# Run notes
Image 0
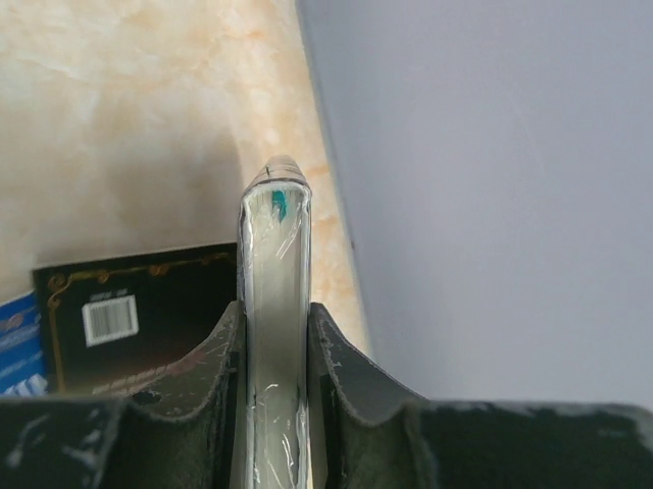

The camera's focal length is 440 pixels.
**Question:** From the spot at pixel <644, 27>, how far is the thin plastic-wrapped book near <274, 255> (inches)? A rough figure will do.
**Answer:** 13

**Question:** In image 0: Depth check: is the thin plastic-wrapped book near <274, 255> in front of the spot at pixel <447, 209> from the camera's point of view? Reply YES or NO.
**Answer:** YES

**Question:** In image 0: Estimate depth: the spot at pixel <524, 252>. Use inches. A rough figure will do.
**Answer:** 16

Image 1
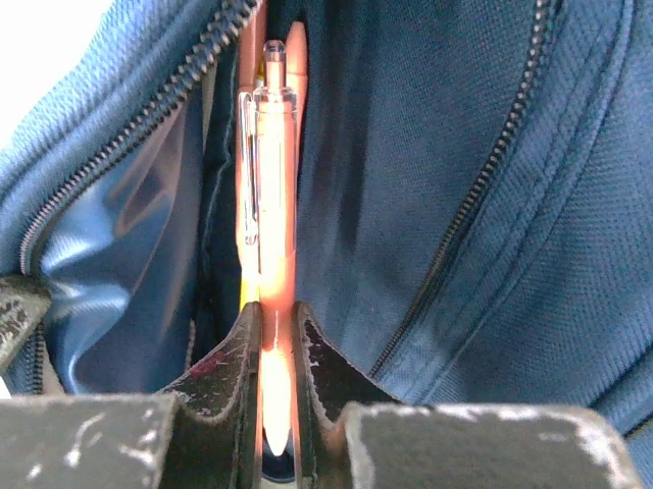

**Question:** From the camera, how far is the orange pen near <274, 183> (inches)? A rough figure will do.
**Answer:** 5

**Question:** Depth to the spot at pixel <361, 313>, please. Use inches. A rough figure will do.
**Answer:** 6

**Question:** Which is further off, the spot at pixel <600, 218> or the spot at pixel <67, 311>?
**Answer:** spot at pixel <67, 311>

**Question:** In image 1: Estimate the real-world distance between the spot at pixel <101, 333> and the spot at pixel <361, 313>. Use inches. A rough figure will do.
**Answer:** 3

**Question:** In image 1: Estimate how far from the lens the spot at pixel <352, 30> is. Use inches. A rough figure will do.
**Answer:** 5

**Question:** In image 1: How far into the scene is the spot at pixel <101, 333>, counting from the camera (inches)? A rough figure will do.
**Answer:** 5

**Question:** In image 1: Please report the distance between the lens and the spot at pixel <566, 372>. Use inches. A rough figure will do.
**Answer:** 4

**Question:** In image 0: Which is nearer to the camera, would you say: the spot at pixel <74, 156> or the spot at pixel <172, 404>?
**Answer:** spot at pixel <172, 404>

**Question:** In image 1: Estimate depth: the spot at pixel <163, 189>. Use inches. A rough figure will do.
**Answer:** 5

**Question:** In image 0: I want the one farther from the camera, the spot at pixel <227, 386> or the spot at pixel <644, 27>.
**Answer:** spot at pixel <644, 27>

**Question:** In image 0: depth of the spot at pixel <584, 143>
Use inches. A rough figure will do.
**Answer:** 14

